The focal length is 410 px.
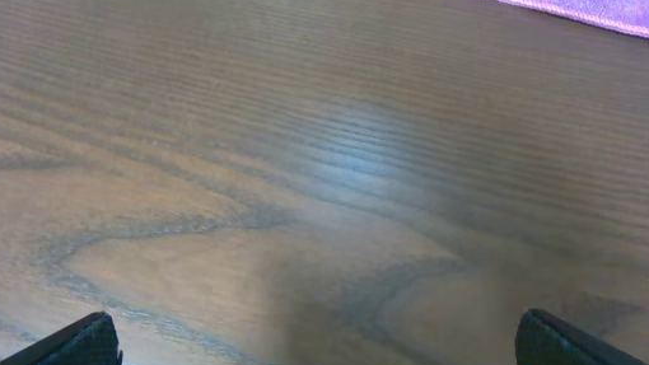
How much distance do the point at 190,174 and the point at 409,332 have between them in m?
0.124

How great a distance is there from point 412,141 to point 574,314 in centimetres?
10.7

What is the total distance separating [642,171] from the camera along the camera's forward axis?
0.216m

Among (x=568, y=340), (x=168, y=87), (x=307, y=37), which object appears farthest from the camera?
(x=307, y=37)

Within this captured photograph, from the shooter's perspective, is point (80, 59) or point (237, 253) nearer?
point (237, 253)

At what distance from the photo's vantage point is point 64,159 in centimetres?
19.9

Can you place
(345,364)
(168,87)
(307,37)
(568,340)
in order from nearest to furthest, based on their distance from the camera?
(568,340) → (345,364) → (168,87) → (307,37)

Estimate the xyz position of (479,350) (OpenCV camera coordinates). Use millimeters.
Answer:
(64, 70, 171)

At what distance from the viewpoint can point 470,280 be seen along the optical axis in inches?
7.26

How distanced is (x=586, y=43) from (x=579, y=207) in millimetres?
113

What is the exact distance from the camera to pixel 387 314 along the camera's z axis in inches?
6.91

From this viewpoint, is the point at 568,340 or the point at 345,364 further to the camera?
the point at 345,364

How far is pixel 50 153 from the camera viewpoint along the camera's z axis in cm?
20.0

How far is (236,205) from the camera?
0.194 metres

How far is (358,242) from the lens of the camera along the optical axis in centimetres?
18.9

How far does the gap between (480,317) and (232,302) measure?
4.19 inches

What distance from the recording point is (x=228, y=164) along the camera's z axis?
0.203 m

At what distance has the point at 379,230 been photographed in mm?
193

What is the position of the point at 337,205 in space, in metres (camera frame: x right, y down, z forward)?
(0.006, 0.011, 0.197)

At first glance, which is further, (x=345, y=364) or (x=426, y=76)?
(x=426, y=76)

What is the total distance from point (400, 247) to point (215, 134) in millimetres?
108

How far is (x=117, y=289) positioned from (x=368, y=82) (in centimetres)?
16.3

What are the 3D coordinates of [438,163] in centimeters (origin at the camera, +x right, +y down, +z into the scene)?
(5.7, -1.0, 21.1)
